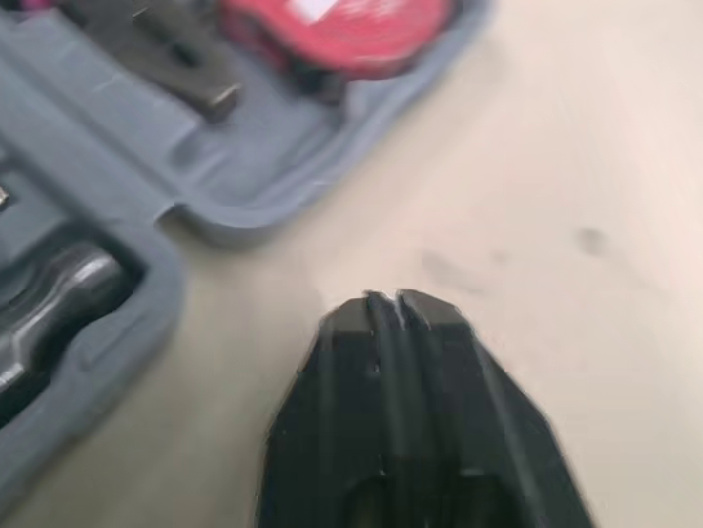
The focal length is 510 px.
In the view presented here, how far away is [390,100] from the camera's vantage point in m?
0.13

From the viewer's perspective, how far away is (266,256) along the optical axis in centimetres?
11.3

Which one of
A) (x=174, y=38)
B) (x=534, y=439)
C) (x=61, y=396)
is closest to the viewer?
(x=534, y=439)

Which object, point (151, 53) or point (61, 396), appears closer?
point (61, 396)

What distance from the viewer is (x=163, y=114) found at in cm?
11.7

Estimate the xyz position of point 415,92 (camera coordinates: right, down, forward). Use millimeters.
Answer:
(16, -44, 130)

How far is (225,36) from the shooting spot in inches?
5.55

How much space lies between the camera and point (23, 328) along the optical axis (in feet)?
0.29

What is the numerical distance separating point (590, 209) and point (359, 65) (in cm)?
6.9

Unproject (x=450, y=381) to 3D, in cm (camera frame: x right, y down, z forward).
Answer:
(1.3, 1.5, 6.5)

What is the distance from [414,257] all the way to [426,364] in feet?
0.17

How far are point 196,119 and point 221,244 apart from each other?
1.30 inches

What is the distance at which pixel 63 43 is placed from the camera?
11.8 centimetres

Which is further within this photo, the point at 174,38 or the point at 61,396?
the point at 174,38

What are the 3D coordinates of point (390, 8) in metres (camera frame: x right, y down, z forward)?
(0.010, -0.069, 0.137)

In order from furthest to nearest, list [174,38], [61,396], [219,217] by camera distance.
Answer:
[174,38] > [219,217] > [61,396]

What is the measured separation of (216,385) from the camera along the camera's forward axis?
0.315 feet

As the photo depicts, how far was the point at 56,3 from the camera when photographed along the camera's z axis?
0.412ft

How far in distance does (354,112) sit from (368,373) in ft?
0.25

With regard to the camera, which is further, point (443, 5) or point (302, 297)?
point (443, 5)

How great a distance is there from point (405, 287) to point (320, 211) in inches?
1.04

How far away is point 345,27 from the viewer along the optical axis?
134 mm
